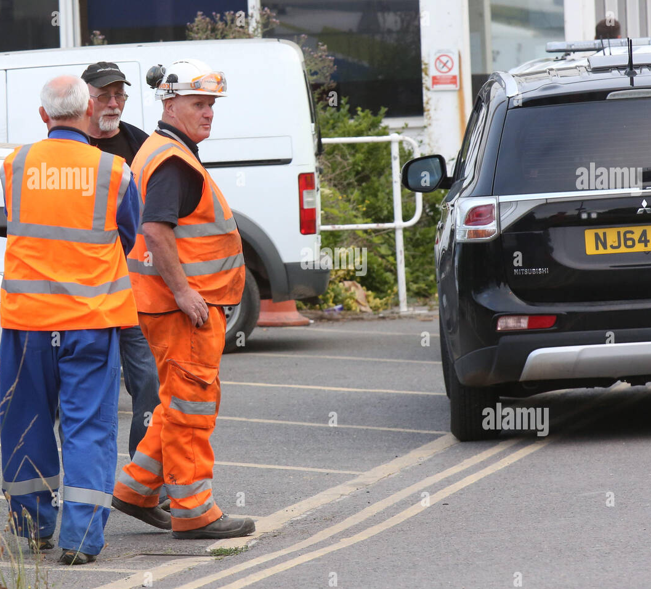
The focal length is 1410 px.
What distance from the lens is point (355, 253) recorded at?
556 inches

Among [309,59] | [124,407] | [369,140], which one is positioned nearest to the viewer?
[124,407]

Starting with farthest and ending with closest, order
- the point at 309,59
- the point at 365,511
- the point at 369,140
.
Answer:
1. the point at 309,59
2. the point at 369,140
3. the point at 365,511

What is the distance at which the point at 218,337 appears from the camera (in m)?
5.86

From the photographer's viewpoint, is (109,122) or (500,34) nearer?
(109,122)

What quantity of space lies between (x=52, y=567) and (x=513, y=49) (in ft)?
43.7

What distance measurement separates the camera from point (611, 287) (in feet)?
22.9

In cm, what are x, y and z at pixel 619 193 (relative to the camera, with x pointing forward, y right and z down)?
(693, 145, -50)

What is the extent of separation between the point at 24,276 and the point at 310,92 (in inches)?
249

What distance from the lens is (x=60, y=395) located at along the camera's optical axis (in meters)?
5.60

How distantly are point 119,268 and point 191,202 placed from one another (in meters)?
0.40

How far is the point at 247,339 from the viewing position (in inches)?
466

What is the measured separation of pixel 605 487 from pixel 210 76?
2.54m

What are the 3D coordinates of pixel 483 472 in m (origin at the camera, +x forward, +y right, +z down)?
(6.89, 0.77, 0.87)

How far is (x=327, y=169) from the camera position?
15.0 m

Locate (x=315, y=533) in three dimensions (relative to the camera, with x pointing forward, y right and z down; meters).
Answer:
(5.97, -0.04, 1.01)

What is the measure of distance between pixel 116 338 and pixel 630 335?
269cm

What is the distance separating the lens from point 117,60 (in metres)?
11.2

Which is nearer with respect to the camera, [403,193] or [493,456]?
[493,456]

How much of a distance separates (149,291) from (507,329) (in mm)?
2048

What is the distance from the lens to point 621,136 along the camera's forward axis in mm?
7074

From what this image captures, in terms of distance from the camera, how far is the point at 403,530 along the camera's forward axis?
5850 millimetres

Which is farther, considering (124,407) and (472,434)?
(124,407)
